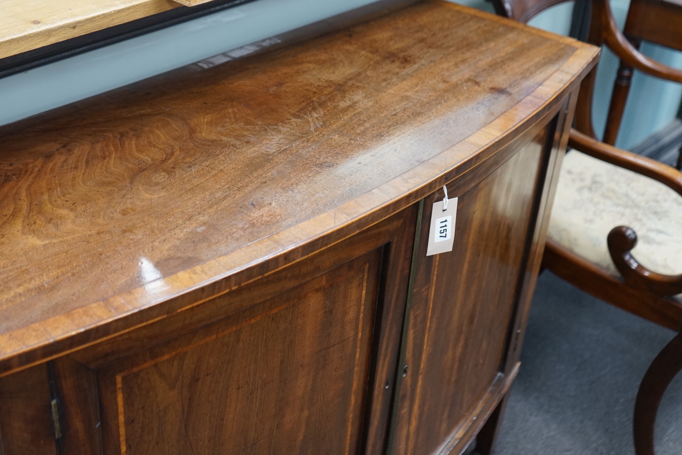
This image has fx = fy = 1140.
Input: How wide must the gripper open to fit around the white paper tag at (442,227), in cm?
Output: 3.6 centimeters or so.
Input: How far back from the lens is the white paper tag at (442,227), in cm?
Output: 160.3 centimeters or so.
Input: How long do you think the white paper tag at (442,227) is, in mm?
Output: 80 millimeters end to end.
